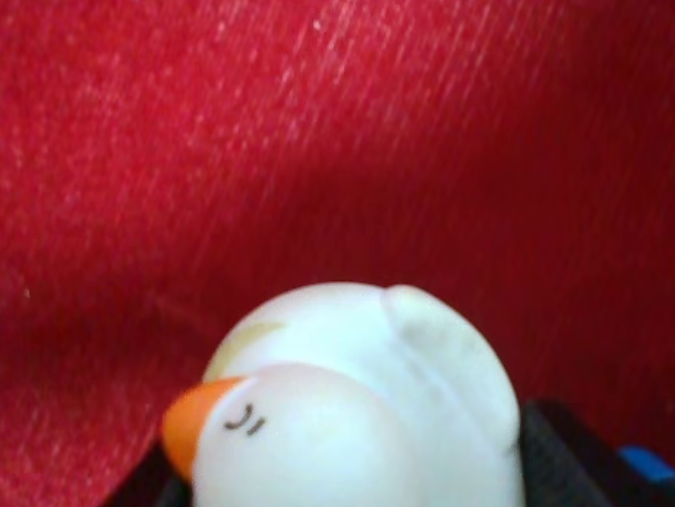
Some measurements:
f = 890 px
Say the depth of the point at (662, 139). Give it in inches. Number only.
4.9
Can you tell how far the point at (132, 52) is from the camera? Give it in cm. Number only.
12.1
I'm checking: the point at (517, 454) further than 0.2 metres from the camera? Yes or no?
no
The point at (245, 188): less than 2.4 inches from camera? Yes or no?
no
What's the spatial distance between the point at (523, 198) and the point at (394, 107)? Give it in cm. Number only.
2.3
